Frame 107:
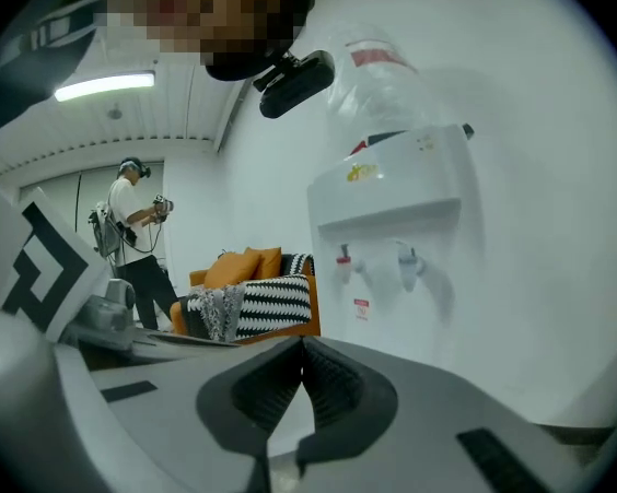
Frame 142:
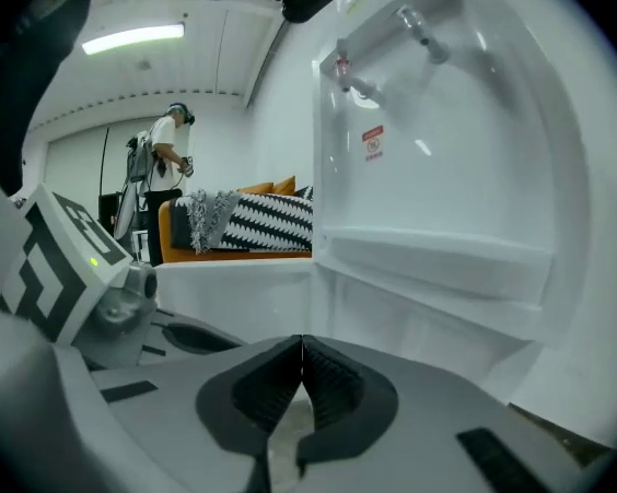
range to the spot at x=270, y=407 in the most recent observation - 0.07m.
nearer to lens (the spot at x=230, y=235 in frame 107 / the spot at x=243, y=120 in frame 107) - The spot at x=243, y=120 in frame 107.
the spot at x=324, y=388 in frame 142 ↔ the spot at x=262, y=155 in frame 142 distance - 2.12m.
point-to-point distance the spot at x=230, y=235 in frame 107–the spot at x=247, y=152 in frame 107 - 1.28m.
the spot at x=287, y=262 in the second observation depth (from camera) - 0.26m.
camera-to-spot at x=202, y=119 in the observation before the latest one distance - 2.04m.
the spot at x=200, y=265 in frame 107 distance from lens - 2.43m.
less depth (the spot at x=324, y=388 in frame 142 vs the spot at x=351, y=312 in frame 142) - The spot at x=324, y=388 in frame 142.
